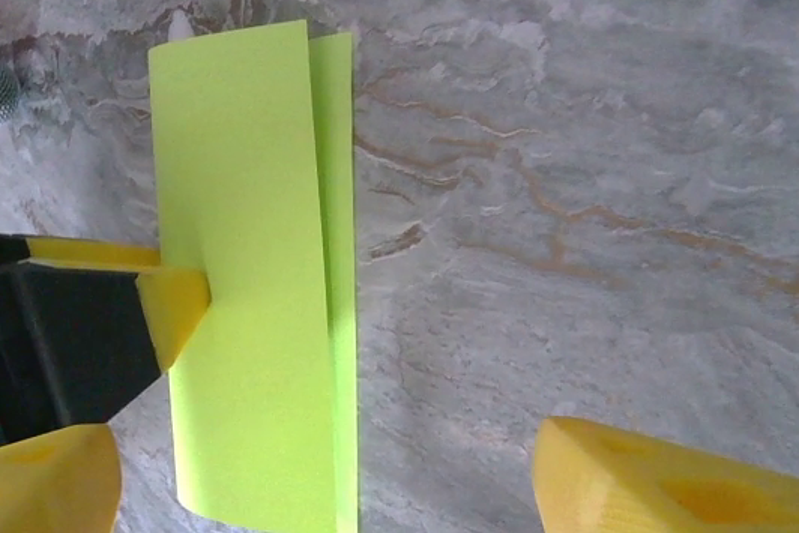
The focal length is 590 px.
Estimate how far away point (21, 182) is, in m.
0.419
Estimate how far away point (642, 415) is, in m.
0.147
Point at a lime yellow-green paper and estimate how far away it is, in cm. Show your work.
Location: (260, 398)
Edge pixels: (249, 29), (256, 528)
Size in pixels = sqrt((256 - 249)**2 + (528 - 29)**2) = 499 px
True size ~ 20.4 cm
Distance from the camera = focal length * true size / size in pixels = 590 * 20.4 / 499 = 24.1 cm
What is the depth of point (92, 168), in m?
0.341
